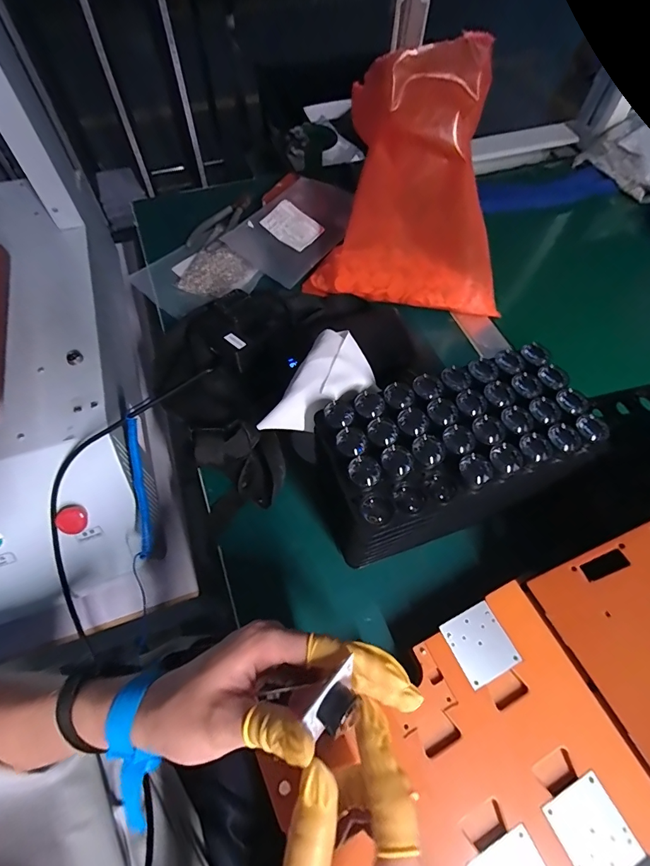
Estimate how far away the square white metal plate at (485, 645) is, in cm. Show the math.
Opposite edges: (461, 613), (499, 677)
Real span ≈ 5.7 cm
Span in pixels = √((499 - 461)² + (677 - 613)²) = 74 px
Focal length ≈ 410 px
Distance from the camera = focal length × real span / span in pixels = 410 × 5.7 / 74 = 31.6 cm
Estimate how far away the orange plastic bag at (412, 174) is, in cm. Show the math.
Opposite edges: (466, 31), (466, 314)
Real span ≈ 30.3 cm
Span in pixels = 314 - 31 = 283 px
Distance from the camera = focal length × real span / span in pixels = 410 × 30.3 / 283 = 43.9 cm
